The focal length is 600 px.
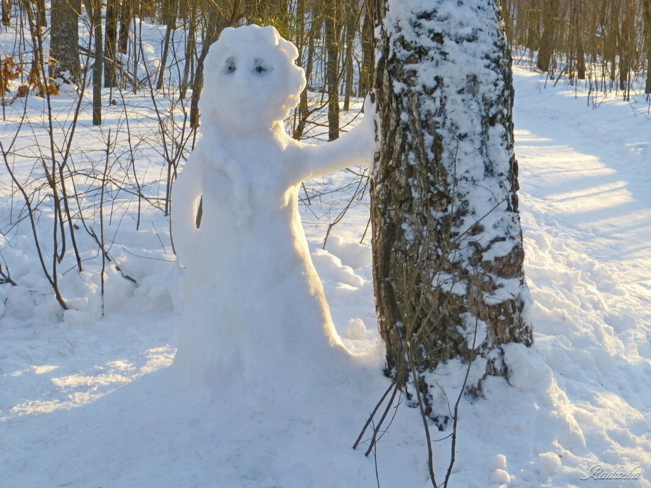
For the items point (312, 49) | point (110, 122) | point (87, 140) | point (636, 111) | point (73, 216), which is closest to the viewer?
point (73, 216)

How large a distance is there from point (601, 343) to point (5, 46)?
13.7 m

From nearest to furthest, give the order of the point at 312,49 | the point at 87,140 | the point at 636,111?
the point at 312,49
the point at 87,140
the point at 636,111

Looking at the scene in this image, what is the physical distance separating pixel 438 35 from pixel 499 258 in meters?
0.85

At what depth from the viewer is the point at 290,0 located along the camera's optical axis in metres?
5.61

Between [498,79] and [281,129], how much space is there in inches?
34.9

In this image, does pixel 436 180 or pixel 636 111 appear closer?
pixel 436 180

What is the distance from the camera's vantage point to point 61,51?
10.1m

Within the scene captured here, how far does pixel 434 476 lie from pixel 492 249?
0.83 m

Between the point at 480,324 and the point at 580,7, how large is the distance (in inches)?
591

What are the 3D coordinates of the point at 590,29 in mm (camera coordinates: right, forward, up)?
(6752, 15164, 5456)

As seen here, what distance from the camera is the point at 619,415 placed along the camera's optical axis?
241 centimetres

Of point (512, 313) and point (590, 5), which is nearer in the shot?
point (512, 313)

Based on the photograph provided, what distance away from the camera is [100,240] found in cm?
429

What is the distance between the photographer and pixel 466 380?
214 cm

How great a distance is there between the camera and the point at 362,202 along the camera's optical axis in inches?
243

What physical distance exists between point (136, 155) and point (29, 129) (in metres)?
1.96

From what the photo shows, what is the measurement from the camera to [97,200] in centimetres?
527

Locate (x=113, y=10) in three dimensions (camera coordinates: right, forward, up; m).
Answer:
(-2.31, 6.48, 2.54)

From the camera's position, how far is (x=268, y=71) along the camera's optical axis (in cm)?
231

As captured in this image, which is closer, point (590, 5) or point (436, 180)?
point (436, 180)

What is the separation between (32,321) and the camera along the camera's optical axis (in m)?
3.57

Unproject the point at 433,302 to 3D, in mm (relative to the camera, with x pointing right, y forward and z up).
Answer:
(403, 2227, -220)
